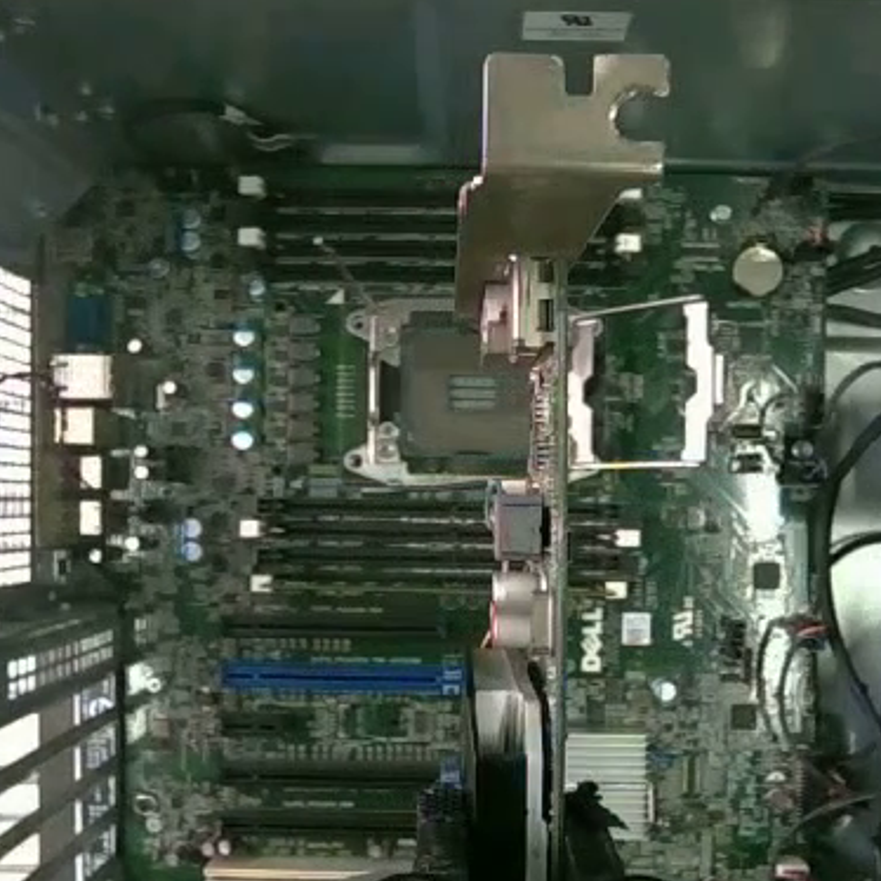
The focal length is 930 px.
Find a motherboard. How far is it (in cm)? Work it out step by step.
Pixel: (302, 465)
Opposite edges: (73, 550), (802, 527)
Span in pixels = √((802 − 73)² + (550 − 527)²) = 729 px
Real span ≈ 29.4 cm
Distance from the camera = focal length × real span ÷ span in pixels = 930 × 29.4 ÷ 729 = 37.5 cm
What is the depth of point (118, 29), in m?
0.256
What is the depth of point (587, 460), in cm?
36.5
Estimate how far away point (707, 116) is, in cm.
32.4
